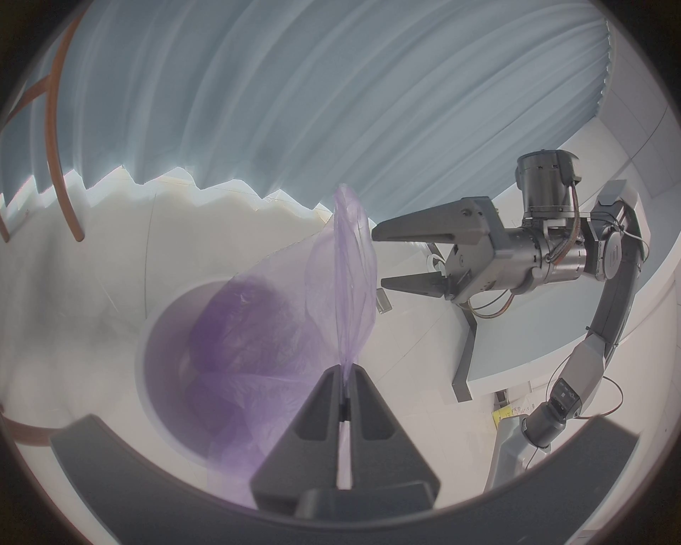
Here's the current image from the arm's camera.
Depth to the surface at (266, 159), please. Approximately 21 inches.
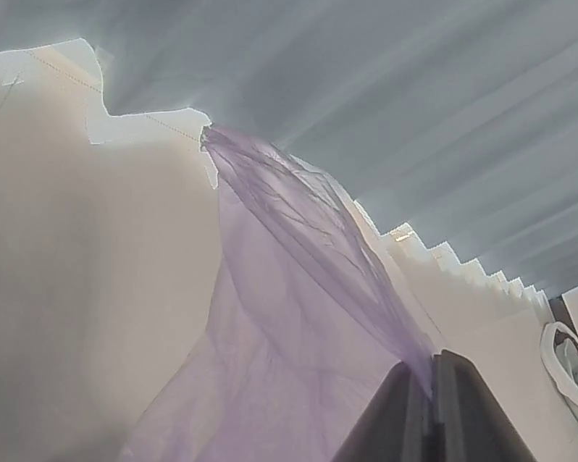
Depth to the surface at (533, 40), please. Approximately 17 inches.
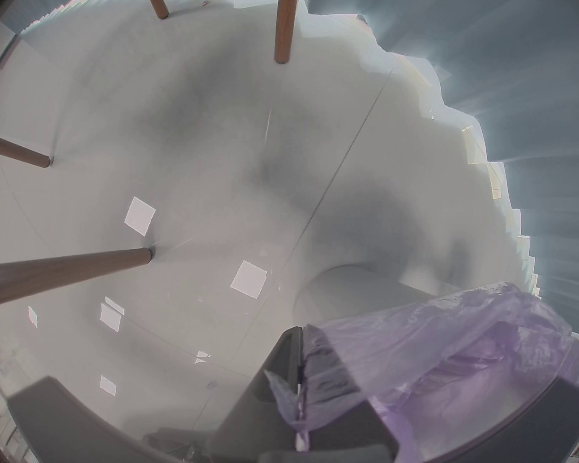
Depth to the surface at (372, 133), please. Approximately 12 inches.
